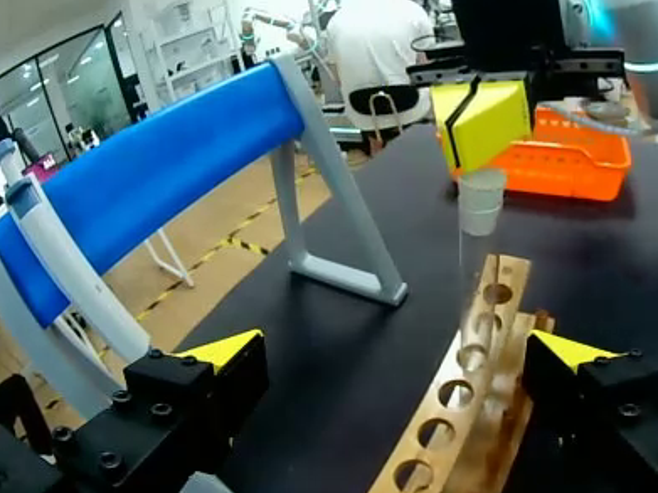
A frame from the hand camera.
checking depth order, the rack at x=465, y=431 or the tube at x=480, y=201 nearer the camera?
the tube

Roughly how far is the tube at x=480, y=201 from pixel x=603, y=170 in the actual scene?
about 38 centimetres

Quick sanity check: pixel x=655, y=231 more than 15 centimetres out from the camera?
yes

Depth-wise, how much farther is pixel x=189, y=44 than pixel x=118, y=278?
about 173 centimetres

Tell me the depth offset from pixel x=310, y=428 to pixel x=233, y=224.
about 202 centimetres

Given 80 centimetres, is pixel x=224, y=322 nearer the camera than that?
yes

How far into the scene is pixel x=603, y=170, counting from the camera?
about 36 centimetres

